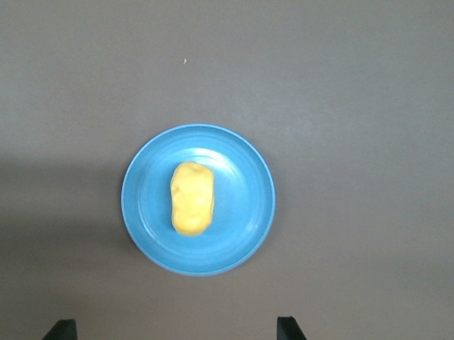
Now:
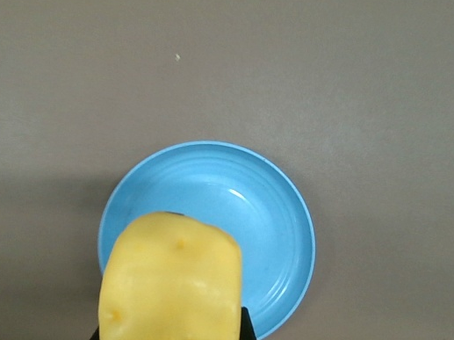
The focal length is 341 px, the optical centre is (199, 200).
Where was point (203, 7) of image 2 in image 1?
[205, 25]
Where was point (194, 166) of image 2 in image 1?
[192, 142]
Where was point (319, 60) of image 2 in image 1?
[285, 70]
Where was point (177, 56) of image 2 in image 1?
[185, 60]
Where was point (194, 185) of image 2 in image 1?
[191, 156]
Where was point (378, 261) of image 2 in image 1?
[318, 216]
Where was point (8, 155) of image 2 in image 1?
[51, 125]
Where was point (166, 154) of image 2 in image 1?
[173, 131]
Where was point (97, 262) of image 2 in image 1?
[115, 209]
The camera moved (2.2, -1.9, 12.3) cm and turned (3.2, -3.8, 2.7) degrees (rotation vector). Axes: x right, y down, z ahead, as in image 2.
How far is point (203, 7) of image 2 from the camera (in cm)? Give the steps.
Match in image 1: (205, 25)
Lens distortion: small
With the camera's turn undone = (205, 25) rotated by (-3.2, 3.8, -2.7) degrees = (220, 47)
Parallax in y = 47 - 7 = 40 px
Pixels from centre = 47 - 200 = -153 px
Depth = (focal length * move down - pixels from centre * move ahead) / parallax = (341 * (-1.9) - (-153) * 12.3) / 40 = (-647.9 - (-1881.9)) / 40 = 1234 / 40 = 30.9 cm
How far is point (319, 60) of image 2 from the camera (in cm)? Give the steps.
Match in image 1: (285, 70)
Lens distortion: small
With the camera's turn undone = (285, 70) rotated by (-3.2, 3.8, -2.7) degrees = (302, 85)
Parallax in y = 85 - 60 = 25 px
Pixels from centre = 85 - 200 = -115 px
Depth = (focal length * move down - pixels from centre * move ahead) / parallax = (341 * (-1.9) - (-115) * 12.3) / 25 = (-647.9 - (-1414.5)) / 25 = 766.6 / 25 = 30.7 cm
